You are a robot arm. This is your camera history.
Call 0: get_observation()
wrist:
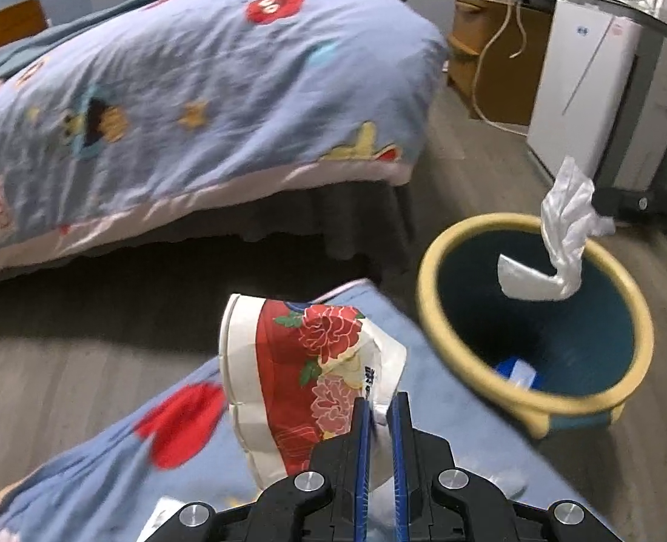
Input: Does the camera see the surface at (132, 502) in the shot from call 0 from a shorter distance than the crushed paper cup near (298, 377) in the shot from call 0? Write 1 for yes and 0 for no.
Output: 0
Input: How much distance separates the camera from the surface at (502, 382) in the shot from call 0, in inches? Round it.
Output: Roughly 10 inches.
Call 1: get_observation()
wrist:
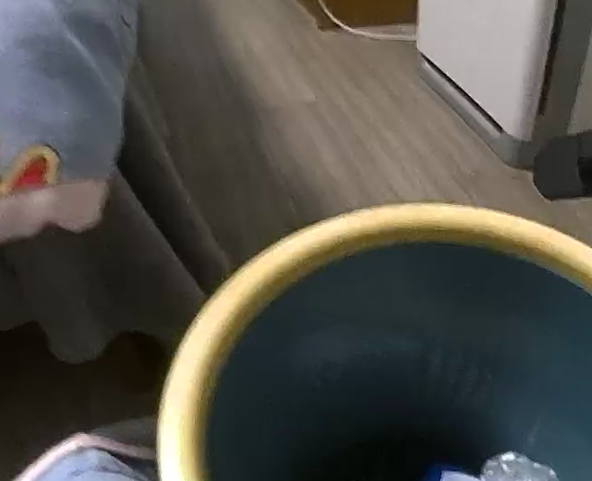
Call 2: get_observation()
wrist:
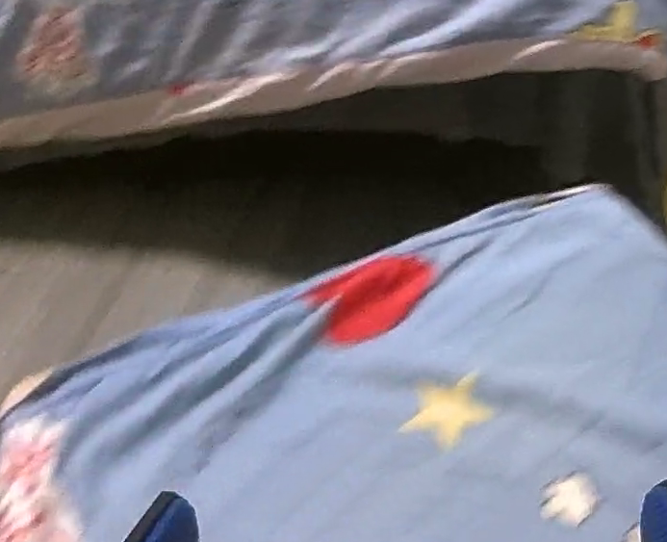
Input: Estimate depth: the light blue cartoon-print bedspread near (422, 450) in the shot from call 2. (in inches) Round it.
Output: Maybe 13 inches.
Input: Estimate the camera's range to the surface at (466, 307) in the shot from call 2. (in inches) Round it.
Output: I'd say 15 inches.
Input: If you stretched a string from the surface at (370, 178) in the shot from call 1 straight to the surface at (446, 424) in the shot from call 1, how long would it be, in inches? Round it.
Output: Estimated: 18 inches.
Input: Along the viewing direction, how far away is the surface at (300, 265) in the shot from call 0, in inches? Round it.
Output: That's 30 inches.
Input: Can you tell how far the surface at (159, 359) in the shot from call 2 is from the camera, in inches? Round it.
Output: About 15 inches from the camera.
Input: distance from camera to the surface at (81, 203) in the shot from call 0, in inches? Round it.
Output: I'd say 20 inches.
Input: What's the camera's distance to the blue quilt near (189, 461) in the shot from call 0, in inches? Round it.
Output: Somewhere near 10 inches.
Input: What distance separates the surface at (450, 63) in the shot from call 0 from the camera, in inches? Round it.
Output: 58 inches, roughly.
